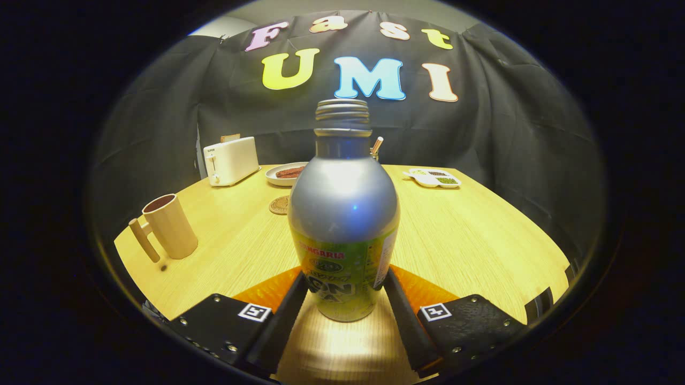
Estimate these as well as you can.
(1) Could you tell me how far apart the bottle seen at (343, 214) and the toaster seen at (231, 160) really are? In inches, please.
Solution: 23.5 inches
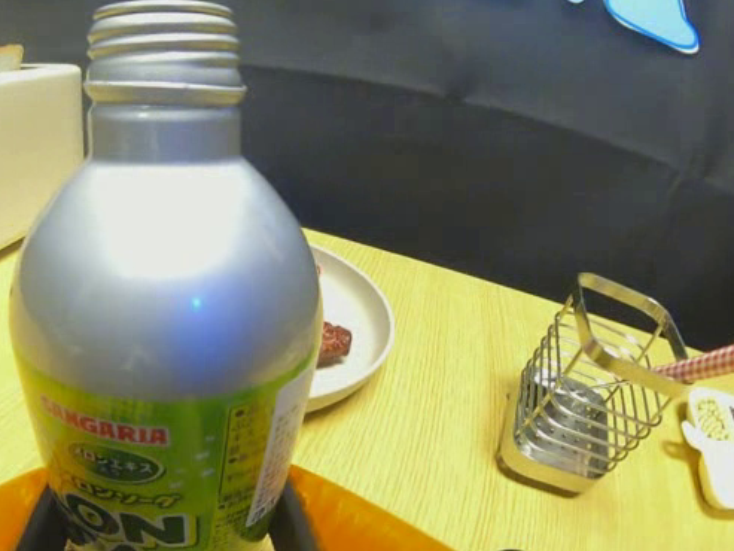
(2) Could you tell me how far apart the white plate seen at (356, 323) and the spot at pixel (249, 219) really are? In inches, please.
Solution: 9.1 inches
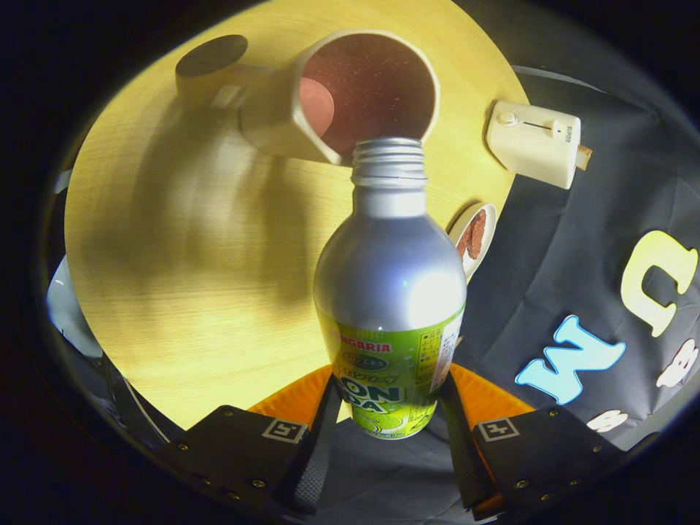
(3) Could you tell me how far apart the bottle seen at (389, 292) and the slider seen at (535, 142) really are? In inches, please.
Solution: 15.7 inches
